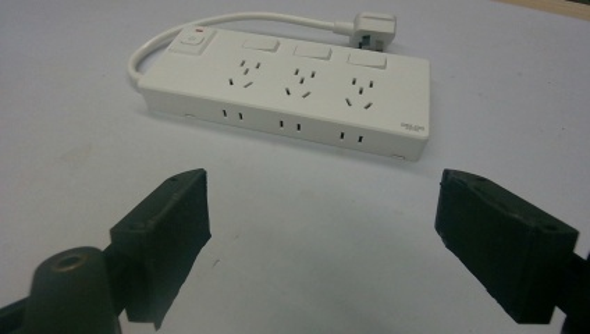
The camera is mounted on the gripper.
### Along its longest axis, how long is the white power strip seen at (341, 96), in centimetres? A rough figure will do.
21 centimetres

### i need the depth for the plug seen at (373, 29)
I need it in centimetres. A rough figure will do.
25 centimetres

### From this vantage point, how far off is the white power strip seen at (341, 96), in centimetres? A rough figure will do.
21 centimetres

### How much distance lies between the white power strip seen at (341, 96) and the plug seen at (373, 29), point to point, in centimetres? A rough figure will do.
8 centimetres

